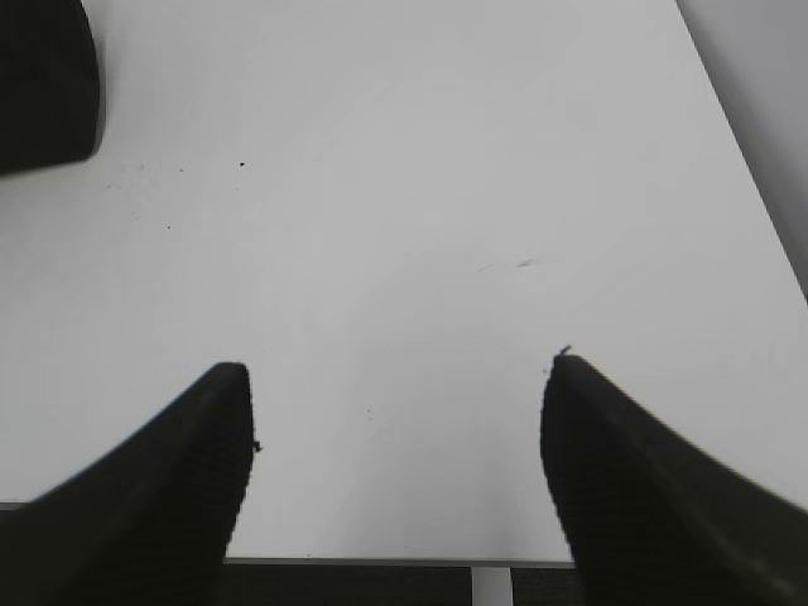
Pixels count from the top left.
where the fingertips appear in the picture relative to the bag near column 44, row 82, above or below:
below
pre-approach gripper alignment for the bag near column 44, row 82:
left: 22.9 cm, up: 2.1 cm
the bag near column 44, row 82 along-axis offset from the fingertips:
33.6 cm
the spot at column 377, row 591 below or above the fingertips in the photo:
below
